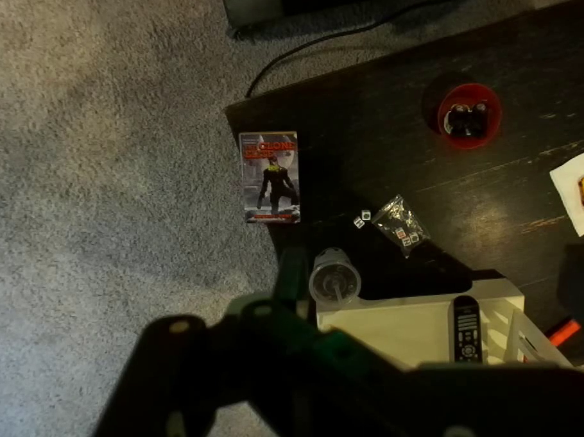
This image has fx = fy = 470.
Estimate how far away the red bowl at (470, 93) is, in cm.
87.9
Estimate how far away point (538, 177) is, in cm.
95.9
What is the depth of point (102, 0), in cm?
115.0
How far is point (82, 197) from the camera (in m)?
1.279
